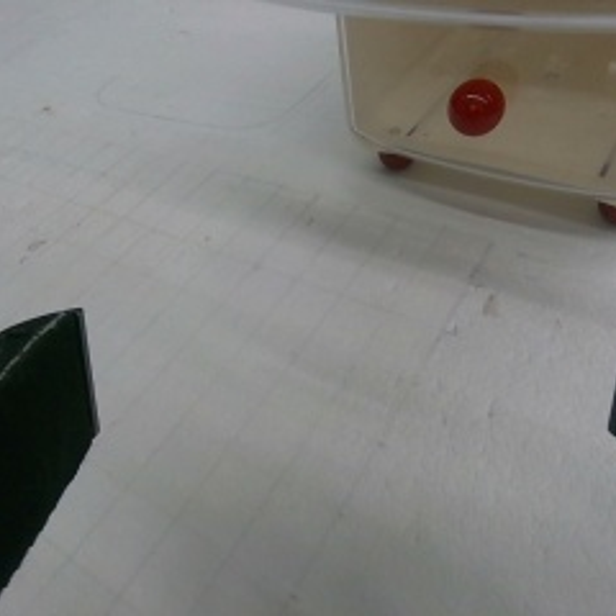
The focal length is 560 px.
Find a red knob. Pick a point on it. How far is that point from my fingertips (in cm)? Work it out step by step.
Where the fingertips would meet: pixel (335, 340), depth ≈ 11.2 cm
Red knob: pixel (476, 106), depth ≈ 16.9 cm
Ahead = object depth − fingertip depth = 16.9 − 11.2 = 5.7 cm
Right of the fingertips ≈ 4.7 cm
Down from the fingertips ≈ -6.8 cm
Distance = √(ahead² + right² + down²) = √(5.7² + 4.7² + (-6.8)²) = 10.0 cm
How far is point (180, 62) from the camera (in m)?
0.36
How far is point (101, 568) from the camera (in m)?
0.15
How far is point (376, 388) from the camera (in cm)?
17.2
